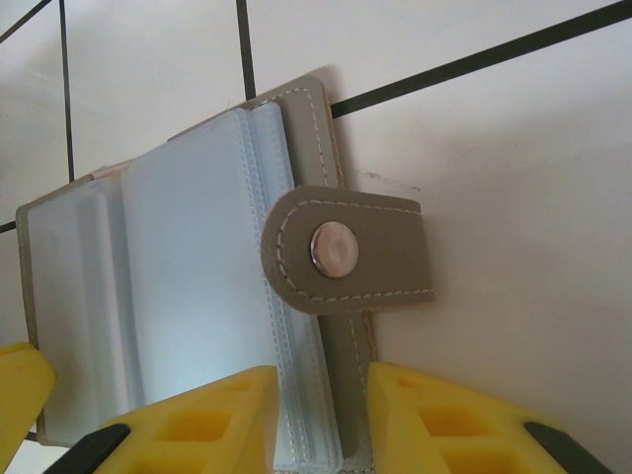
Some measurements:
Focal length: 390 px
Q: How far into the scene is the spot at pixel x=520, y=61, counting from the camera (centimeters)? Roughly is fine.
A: approximately 8 cm
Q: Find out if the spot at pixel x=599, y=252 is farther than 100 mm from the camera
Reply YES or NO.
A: NO
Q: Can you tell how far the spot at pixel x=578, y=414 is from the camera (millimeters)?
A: approximately 76 mm
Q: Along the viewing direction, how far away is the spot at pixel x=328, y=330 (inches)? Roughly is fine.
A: approximately 4 in
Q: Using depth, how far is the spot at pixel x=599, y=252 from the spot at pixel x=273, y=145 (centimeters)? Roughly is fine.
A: approximately 8 cm
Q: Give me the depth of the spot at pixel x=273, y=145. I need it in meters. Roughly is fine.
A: approximately 0.10 m
